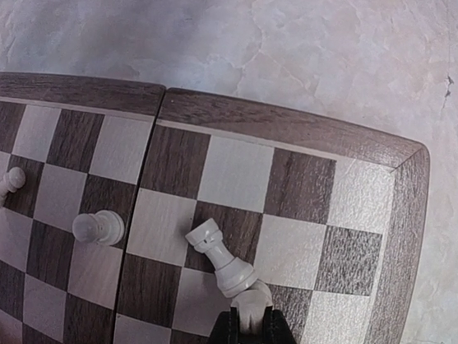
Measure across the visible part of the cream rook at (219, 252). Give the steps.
Actual size ≈ 3.1 cm
Endpoints: (200, 224), (244, 291)
Size in the image = √((244 − 200)² + (291 − 224)²) = 80 px
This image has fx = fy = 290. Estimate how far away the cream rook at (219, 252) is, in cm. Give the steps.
Distance from the camera = focal length × actual size ÷ size in the image = 290 × 3.1 ÷ 80 = 11.2 cm
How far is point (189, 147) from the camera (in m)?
0.13
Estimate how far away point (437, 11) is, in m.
0.18
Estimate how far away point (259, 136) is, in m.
0.13
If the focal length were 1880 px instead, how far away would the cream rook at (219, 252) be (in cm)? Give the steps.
Distance from the camera = focal length × actual size ÷ size in the image = 1880 × 3.1 ÷ 80 = 72.8 cm
